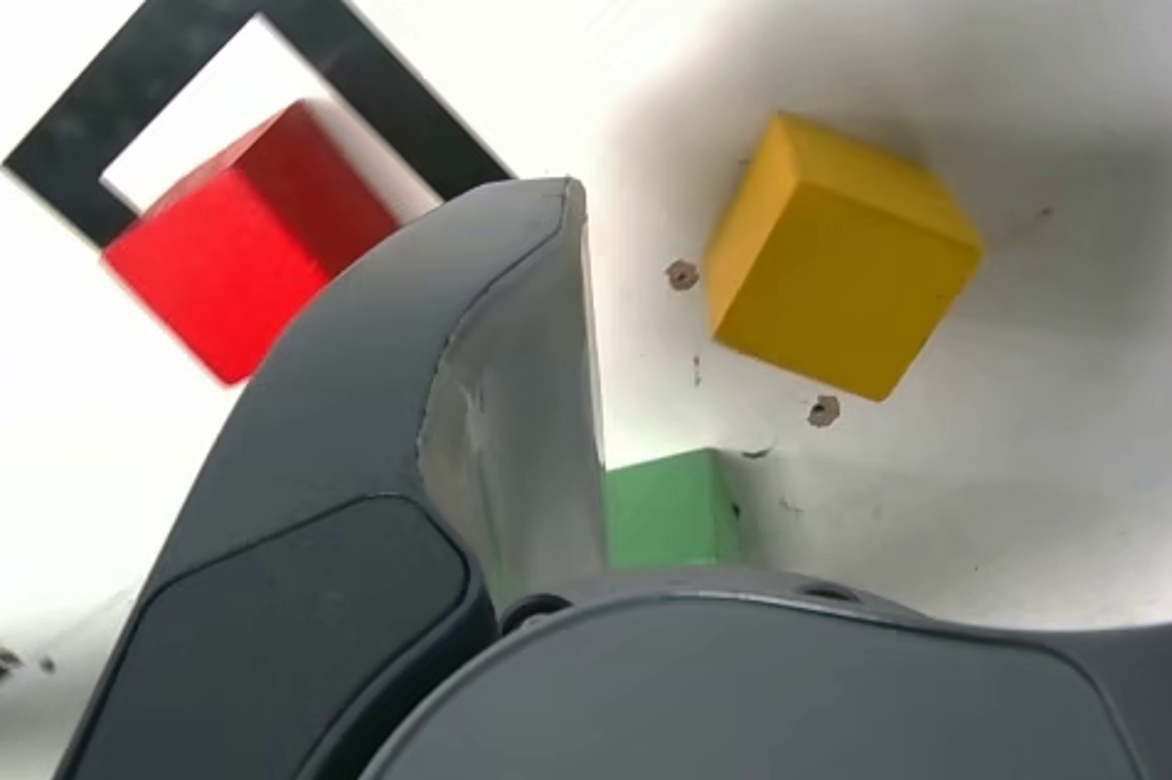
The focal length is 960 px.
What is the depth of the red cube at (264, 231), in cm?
21.3
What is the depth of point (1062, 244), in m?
0.23
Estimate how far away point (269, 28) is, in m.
0.21
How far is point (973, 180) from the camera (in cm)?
21.9
